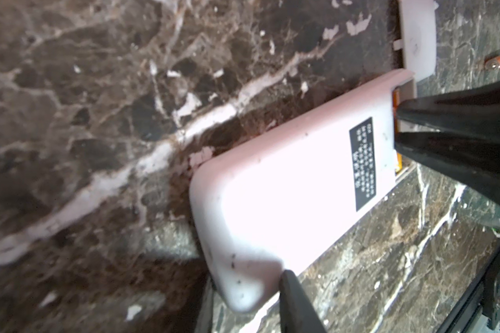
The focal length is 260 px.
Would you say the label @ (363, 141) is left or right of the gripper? right
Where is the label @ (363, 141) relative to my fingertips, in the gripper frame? right by 5.2 cm, up by 3.5 cm, forward by 3.7 cm
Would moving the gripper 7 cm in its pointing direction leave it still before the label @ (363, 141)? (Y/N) N
